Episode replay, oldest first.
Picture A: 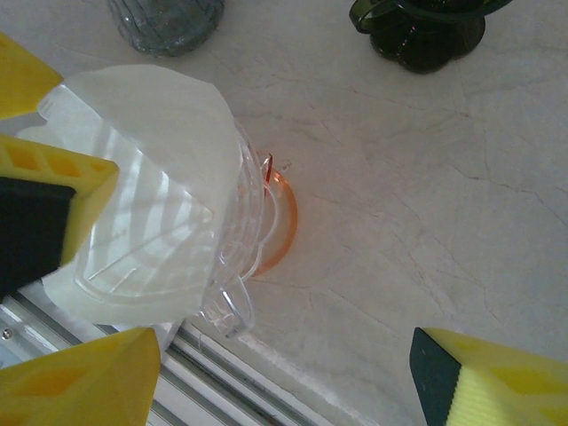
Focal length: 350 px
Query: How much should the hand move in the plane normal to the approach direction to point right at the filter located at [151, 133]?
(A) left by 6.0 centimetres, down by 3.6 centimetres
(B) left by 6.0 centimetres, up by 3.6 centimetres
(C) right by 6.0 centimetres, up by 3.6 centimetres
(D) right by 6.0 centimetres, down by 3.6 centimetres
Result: (B) left by 6.0 centimetres, up by 3.6 centimetres
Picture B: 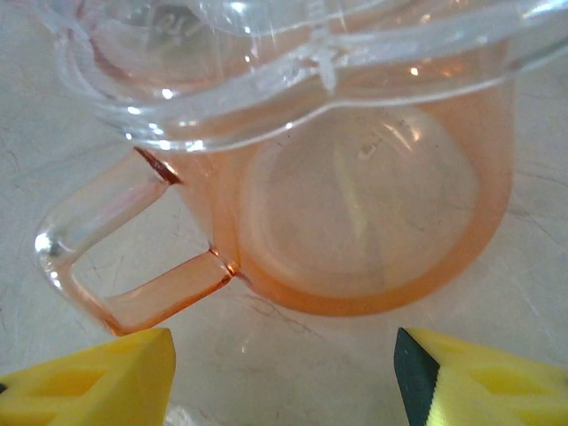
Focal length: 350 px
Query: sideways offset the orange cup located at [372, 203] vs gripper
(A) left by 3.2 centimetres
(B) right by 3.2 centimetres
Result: (B) right by 3.2 centimetres
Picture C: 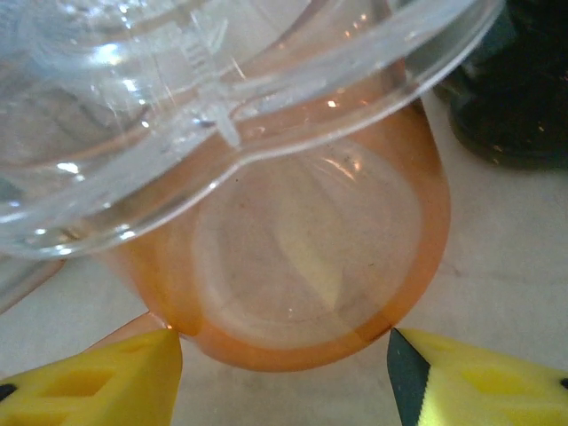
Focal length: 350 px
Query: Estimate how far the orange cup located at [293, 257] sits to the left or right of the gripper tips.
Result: right by 0.3 centimetres
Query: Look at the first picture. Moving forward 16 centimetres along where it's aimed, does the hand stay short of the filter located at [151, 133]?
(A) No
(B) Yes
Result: (A) No
